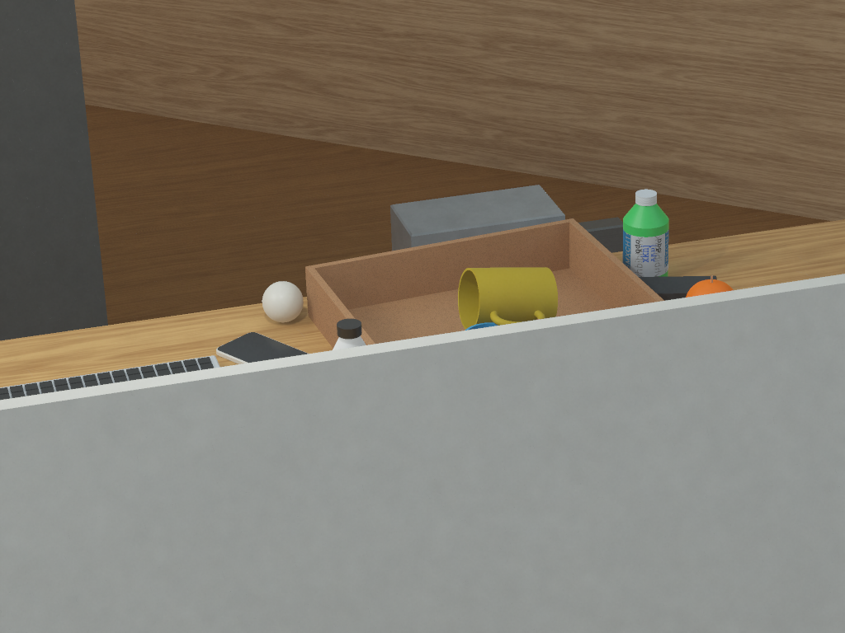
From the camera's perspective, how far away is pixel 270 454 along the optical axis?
2.204 metres

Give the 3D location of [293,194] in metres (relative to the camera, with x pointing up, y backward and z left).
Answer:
(0.319, -6.000, 0.339)

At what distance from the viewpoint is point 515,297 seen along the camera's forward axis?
294.9cm

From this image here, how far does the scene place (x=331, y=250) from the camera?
18.607 ft

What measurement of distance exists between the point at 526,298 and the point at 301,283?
8.462 feet

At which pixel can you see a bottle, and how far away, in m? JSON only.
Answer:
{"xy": [646, 236], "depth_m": 3.182}

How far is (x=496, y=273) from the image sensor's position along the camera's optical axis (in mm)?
2959

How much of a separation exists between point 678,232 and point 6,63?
2.339 m

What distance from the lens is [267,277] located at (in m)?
5.538

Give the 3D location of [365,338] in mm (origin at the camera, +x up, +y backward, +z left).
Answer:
(-28, -2931, 73)

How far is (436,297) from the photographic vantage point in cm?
320.1

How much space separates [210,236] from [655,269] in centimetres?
271.3

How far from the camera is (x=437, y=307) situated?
3172 mm

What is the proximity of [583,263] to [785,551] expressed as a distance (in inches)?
34.78

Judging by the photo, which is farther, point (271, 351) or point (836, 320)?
point (271, 351)

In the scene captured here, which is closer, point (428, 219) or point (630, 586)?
point (630, 586)

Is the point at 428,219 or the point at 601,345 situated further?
the point at 428,219

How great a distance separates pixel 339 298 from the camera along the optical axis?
3.164m
